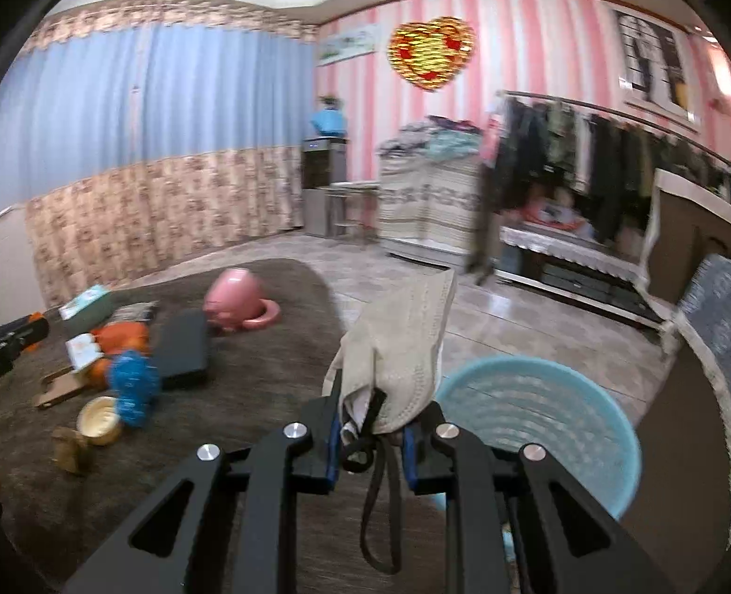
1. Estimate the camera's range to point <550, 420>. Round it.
Somewhere near 0.3 m.
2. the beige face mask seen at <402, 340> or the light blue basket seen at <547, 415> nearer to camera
The beige face mask is nearer the lens.
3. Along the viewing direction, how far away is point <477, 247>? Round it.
2.0 m, roughly.
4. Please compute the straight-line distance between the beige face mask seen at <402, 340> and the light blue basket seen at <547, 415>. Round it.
My estimate is 0.3 m.
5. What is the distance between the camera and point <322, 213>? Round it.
Roughly 2.8 m from the viewpoint.
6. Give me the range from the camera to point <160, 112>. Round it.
About 1.5 m.
